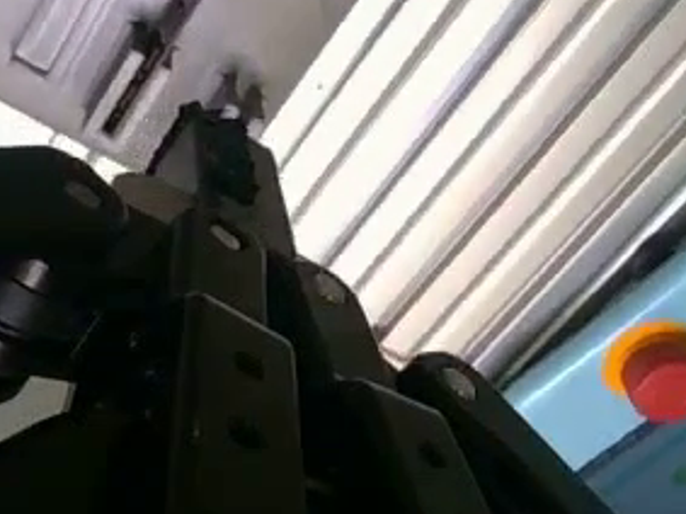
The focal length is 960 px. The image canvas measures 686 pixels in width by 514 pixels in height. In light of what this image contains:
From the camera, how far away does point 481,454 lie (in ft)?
0.362

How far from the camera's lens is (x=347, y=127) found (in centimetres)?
35.1

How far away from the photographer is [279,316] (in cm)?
12.1

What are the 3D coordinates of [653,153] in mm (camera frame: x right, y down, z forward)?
(113, -39, 377)

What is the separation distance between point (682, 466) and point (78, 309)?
371mm

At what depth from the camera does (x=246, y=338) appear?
9.6 cm

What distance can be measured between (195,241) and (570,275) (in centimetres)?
30.7

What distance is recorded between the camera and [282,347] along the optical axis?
99 mm

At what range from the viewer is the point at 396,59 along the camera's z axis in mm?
339

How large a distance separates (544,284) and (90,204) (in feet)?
1.030

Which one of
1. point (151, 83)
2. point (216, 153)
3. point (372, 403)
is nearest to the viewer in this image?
point (372, 403)

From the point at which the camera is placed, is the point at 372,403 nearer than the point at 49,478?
No

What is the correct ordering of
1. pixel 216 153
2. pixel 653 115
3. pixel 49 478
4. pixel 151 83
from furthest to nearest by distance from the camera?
pixel 653 115 → pixel 151 83 → pixel 216 153 → pixel 49 478

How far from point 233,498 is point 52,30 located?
257 mm

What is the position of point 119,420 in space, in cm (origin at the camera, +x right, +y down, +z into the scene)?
(-2.1, 1.5, 8.8)

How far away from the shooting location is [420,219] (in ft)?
1.239

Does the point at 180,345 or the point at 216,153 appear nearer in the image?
the point at 180,345

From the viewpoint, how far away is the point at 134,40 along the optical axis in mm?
301

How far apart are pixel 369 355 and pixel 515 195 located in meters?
0.268

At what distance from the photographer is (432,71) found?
345mm

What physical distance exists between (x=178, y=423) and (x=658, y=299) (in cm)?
32.1

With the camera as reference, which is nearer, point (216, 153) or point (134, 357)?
point (134, 357)

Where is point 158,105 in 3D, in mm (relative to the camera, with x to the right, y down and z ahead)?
(-64, -52, 324)
